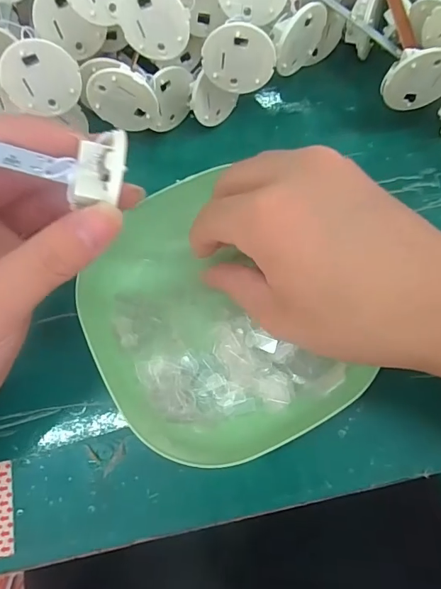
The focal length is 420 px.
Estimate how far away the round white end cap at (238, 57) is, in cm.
22.6
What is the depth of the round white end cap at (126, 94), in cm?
23.4
